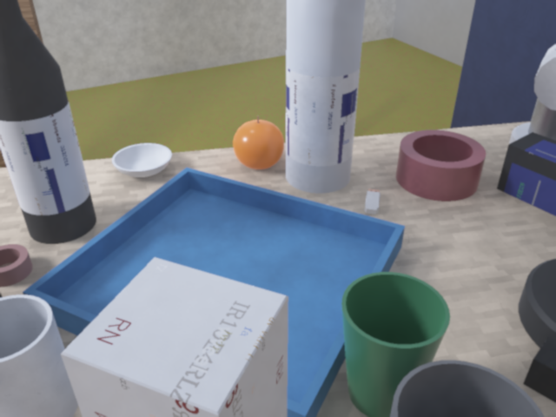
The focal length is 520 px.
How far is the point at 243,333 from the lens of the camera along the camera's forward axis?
223 millimetres

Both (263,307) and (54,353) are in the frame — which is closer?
(263,307)

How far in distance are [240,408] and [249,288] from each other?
0.06 meters

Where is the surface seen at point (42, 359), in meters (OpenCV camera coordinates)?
(-0.163, 0.104, 0.363)

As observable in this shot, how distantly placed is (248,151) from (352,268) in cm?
23.0

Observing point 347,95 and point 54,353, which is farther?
point 347,95

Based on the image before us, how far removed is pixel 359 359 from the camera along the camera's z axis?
1.220ft

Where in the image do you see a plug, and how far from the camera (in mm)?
[372, 201], 645 mm

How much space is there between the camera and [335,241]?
59.0cm

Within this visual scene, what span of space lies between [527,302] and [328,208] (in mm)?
226

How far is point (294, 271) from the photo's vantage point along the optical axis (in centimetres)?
54.7

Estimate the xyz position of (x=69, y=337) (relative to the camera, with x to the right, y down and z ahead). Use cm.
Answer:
(-18.9, 11.7, 47.7)

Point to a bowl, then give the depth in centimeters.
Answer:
(142, 160), 74.5 centimeters

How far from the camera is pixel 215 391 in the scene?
7.81 inches

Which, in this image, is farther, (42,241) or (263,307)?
(42,241)

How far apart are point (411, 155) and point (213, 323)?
1.616ft

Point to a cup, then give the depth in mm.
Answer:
(393, 321), 422 mm

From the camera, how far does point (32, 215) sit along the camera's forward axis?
572mm

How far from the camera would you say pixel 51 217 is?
57.2cm

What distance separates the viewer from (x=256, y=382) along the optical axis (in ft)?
0.74
